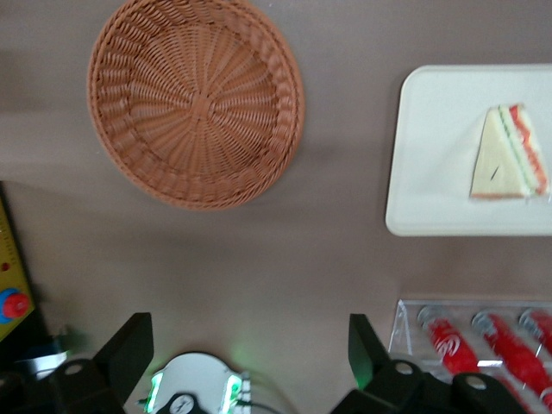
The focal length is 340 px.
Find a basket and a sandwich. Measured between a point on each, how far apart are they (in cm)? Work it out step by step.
Basket: pixel (197, 103), depth ≈ 48.7 cm
Sandwich: pixel (509, 155), depth ≈ 47.9 cm
Offset in the image plane ≈ 45.8 cm
Depth offset = 48.7 − 47.9 = 0.8 cm
Total distance = √(offset in the image plane² + depth offset²) = √(45.8² + 0.8²) = 45.8 cm
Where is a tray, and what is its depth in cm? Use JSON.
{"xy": [440, 147], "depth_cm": 51.9}
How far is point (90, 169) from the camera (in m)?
0.541
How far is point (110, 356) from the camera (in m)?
0.113
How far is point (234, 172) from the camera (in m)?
0.521
